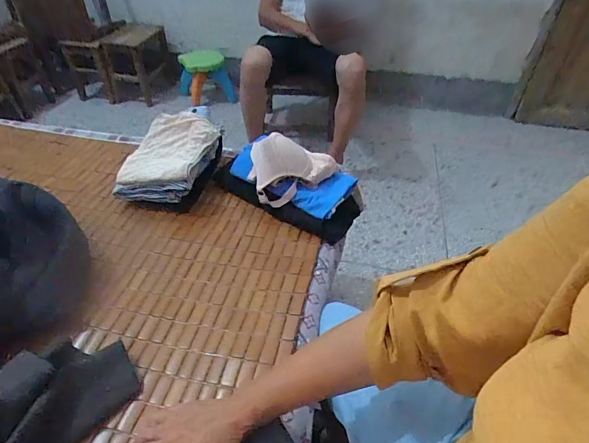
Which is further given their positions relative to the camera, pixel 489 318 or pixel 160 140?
pixel 160 140

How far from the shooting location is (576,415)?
0.591 feet

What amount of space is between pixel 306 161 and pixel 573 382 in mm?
634

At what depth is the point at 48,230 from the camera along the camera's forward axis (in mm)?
637

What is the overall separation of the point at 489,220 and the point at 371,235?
49.7 centimetres

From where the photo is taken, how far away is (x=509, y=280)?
0.27 m

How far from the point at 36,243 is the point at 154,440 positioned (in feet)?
1.28

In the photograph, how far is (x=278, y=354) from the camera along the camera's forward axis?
54.7 centimetres

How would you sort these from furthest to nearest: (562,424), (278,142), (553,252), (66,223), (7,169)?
(7,169)
(278,142)
(66,223)
(553,252)
(562,424)

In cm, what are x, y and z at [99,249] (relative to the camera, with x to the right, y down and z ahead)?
(-35.4, 5.2, 69.9)

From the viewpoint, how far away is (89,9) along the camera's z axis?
2.14 meters

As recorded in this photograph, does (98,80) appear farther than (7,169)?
Yes

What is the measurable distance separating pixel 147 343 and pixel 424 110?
2024 millimetres

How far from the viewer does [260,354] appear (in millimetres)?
545

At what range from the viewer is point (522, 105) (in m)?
2.20

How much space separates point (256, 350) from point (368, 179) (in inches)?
49.26

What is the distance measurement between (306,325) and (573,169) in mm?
1687

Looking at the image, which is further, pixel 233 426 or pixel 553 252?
pixel 233 426

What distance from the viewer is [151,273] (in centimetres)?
67.3

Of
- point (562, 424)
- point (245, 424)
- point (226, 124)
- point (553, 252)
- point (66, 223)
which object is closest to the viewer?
point (562, 424)

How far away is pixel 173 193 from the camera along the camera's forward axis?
0.77 metres

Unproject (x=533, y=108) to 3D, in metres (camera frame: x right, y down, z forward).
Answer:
(1.331, -0.632, 2.153)

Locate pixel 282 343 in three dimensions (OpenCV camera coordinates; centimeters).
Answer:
(-1.7, 17.6, 55.9)
